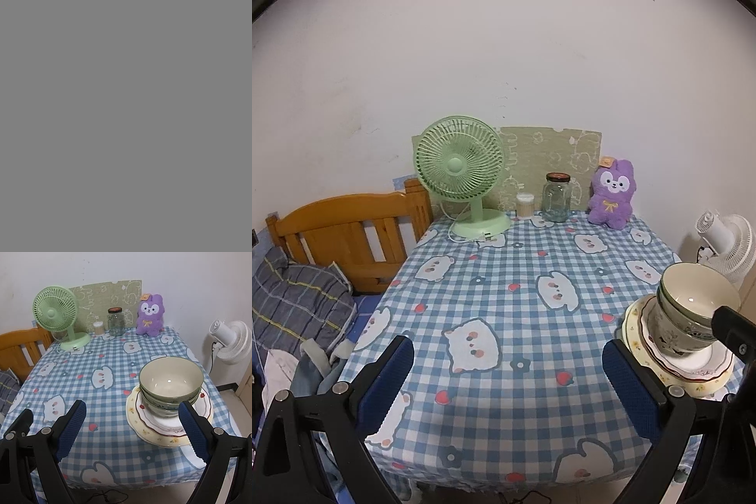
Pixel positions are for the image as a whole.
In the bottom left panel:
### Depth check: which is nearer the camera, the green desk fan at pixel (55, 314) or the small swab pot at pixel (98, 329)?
The green desk fan

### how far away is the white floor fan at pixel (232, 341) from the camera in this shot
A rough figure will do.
64 cm

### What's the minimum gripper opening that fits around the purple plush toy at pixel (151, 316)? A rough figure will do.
13 cm

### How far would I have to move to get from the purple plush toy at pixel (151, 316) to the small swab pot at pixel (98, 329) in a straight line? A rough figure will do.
28 cm

